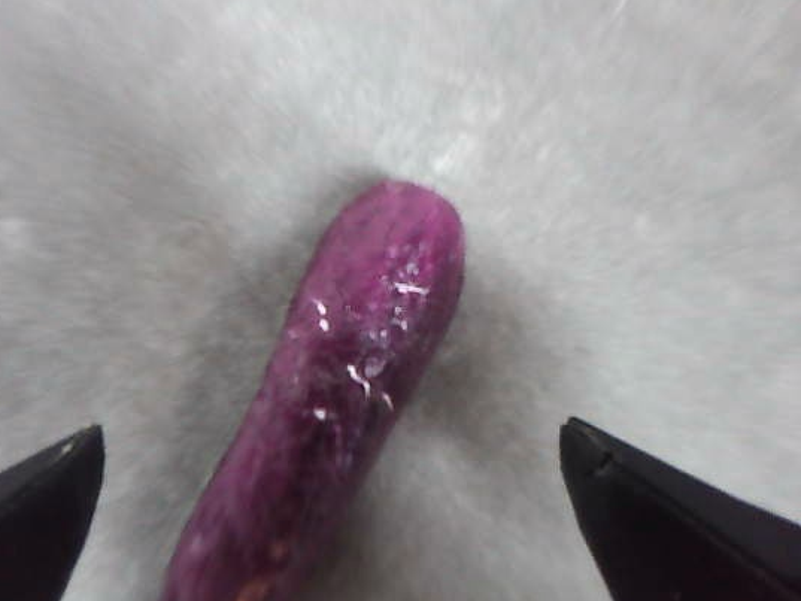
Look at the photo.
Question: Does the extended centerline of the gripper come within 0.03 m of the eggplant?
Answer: Yes

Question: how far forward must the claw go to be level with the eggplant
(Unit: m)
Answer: 0.036

